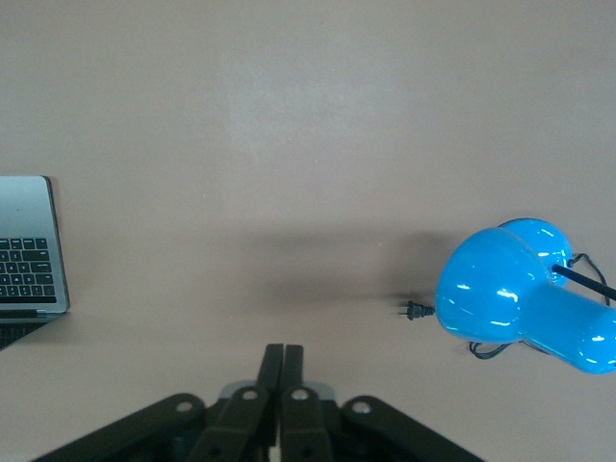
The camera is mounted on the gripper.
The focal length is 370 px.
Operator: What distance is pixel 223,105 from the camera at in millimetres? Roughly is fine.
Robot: It's about 517 mm away.
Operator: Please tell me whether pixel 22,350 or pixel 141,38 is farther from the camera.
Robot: That would be pixel 22,350.
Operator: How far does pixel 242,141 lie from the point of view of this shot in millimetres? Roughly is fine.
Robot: Approximately 526 mm.
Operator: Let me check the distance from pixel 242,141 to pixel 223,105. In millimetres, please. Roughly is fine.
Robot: About 54 mm apart.
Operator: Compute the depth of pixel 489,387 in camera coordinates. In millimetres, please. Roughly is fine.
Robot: I'd estimate 596 mm.
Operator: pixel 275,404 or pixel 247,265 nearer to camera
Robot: Closer: pixel 275,404
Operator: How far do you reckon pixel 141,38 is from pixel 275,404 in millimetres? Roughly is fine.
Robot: About 541 mm, straight-line.
